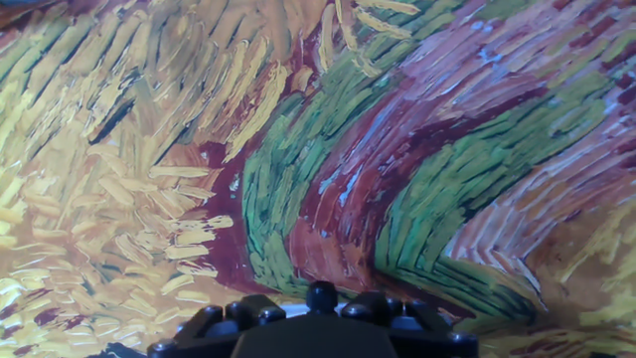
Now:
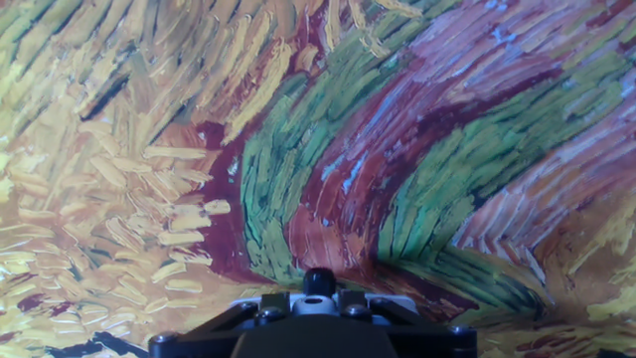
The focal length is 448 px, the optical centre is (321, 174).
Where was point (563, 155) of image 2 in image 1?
[550, 170]
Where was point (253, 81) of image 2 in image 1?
[252, 102]
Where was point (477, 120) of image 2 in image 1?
[466, 137]
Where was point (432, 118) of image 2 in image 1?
[423, 135]
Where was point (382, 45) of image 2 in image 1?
[373, 65]
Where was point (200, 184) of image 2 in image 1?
[203, 200]
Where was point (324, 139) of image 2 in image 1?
[320, 155]
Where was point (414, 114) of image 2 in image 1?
[406, 131]
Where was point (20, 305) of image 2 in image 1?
[36, 320]
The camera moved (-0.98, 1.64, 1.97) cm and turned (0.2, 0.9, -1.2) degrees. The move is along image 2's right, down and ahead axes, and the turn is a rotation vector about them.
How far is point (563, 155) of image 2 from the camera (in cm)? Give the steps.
Match in image 1: (550, 170)
Lens distortion: small
With the camera's turn undone = (550, 170) rotated by (-0.2, -0.9, 1.2) degrees = (541, 176)
Parallax in x = 541 - 563 = -22 px
Pixels from centre = 541 - 321 = 220 px
Depth = (focal length * move right - pixels from centre * move ahead) / parallax = (448 * (-0.98) - 220 * 1.97) / (-22) = (-439.04 - 433.4) / (-22) = -872.44 / (-22) = 39.7 cm
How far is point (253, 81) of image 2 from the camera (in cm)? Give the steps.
Match in image 1: (252, 102)
Lens distortion: small
With the camera's turn undone = (252, 102) rotated by (-0.2, -0.9, 1.2) degrees = (246, 102)
Parallax in y = 102 - 81 = 21 px
Pixels from centre = 102 - 174 = -72 px
Depth = (focal length * move down - pixels from centre * move ahead) / parallax = (448 * 1.64 - (-72) * 1.97) / 21 = (734.72 - (-141.84)) / 21 = 876.56 / 21 = 41.7 cm
